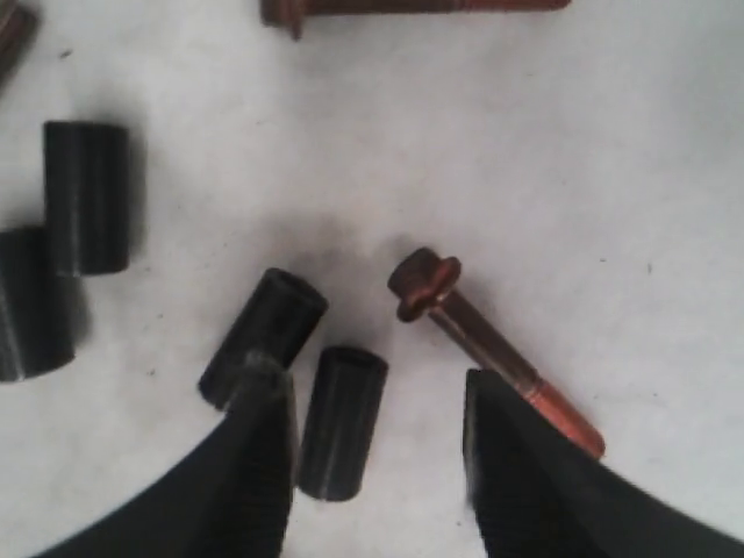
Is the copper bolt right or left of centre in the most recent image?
Right.
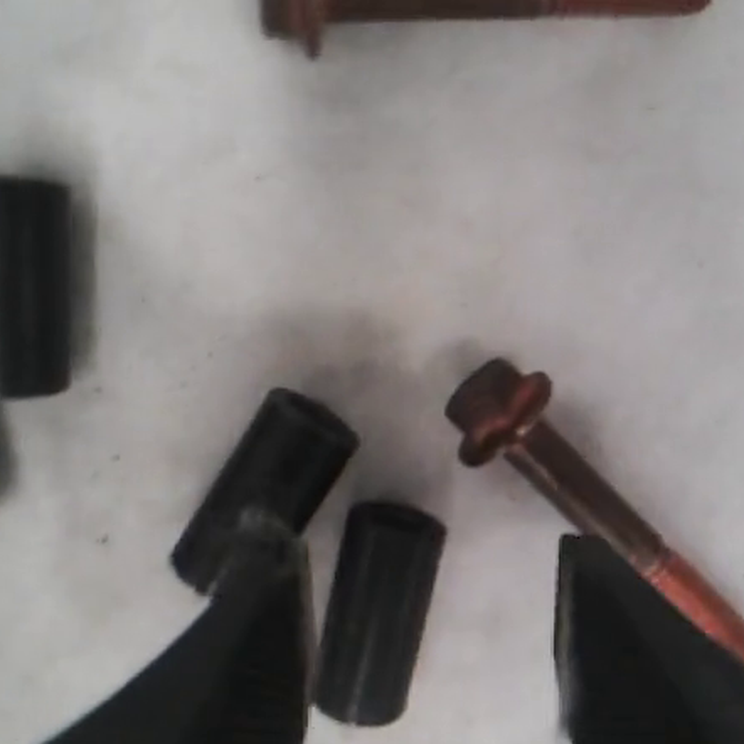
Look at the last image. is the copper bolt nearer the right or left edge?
Right.
